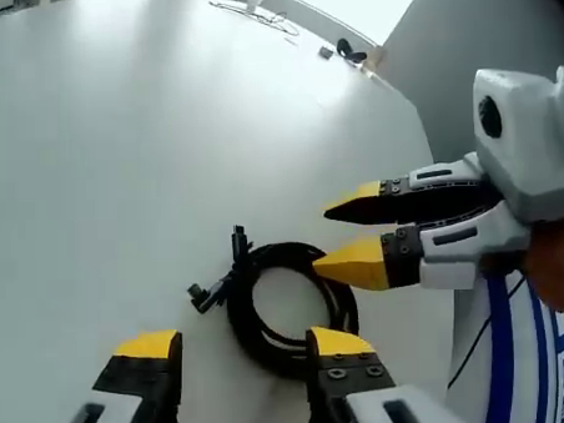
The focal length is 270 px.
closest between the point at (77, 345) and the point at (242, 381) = point at (77, 345)
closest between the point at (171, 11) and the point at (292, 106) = point at (292, 106)
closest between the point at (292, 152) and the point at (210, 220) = point at (210, 220)
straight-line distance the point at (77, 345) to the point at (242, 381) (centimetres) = 10
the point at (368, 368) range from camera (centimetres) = 8
